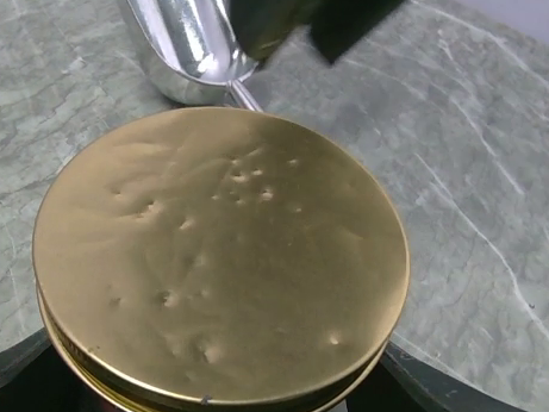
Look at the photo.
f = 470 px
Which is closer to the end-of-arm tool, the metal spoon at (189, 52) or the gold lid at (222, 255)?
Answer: The gold lid is the nearer one.
